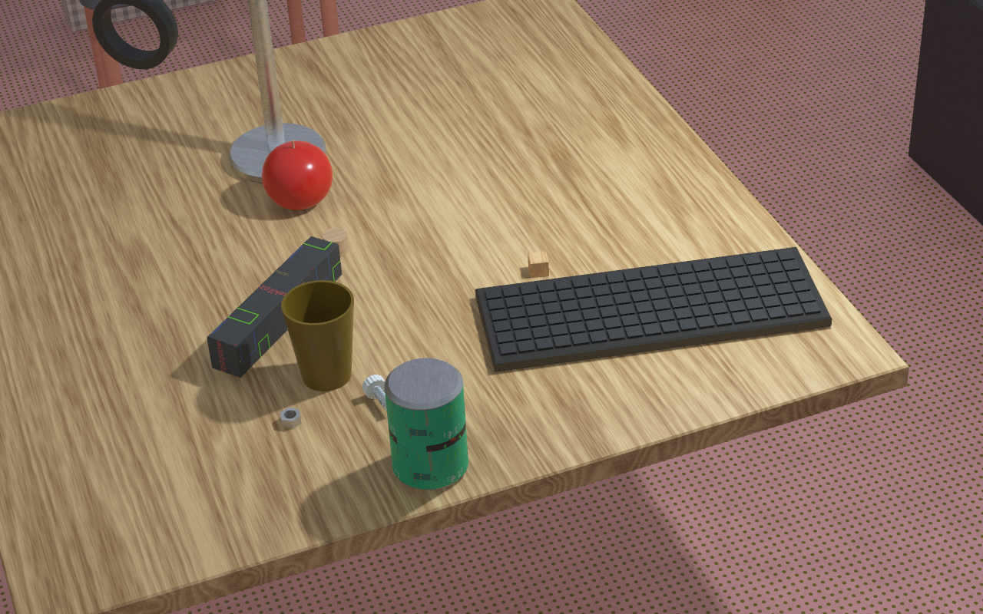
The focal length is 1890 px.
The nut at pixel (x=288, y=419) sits 189 cm from the camera.
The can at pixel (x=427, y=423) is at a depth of 175 cm.
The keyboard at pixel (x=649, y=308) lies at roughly 199 cm from the camera.
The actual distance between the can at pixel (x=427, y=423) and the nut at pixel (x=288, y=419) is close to 20 cm.
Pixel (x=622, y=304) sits 200 cm from the camera.
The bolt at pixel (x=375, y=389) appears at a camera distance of 191 cm.
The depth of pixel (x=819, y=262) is 320 cm.
